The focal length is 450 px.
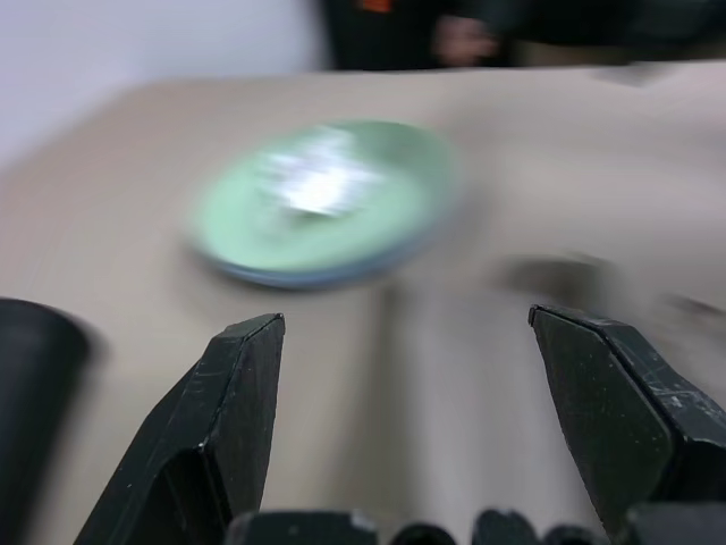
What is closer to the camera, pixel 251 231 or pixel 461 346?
pixel 461 346

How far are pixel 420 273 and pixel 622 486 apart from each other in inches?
7.52

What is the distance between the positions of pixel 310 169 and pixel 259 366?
10.20 inches

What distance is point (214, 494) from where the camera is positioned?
0.06 m

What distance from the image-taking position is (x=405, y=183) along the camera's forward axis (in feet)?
1.02

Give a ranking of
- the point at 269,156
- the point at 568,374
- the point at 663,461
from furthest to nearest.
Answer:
the point at 269,156, the point at 568,374, the point at 663,461

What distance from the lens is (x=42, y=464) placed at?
20.9 centimetres

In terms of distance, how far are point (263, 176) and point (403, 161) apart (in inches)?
4.02

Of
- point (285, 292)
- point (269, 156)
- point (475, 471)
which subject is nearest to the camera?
point (475, 471)

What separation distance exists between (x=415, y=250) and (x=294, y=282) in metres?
0.07

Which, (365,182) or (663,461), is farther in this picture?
(365,182)

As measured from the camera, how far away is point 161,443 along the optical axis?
0.198 ft

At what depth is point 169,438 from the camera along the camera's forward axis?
0.06 m

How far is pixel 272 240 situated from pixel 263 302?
0.05 metres

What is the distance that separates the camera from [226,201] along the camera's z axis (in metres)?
0.31

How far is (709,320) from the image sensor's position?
0.21 meters

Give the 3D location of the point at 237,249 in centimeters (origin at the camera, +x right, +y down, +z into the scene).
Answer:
(-7.9, -1.6, 28.2)

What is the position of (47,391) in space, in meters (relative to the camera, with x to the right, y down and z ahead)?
(-0.164, 0.061, 0.230)

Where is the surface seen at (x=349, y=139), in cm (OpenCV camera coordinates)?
(-1.1, -10.5, 34.7)

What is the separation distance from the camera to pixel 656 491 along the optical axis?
0.06 meters

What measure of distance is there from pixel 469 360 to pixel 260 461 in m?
0.15

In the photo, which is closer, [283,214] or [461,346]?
[461,346]

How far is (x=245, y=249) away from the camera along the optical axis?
0.28 metres
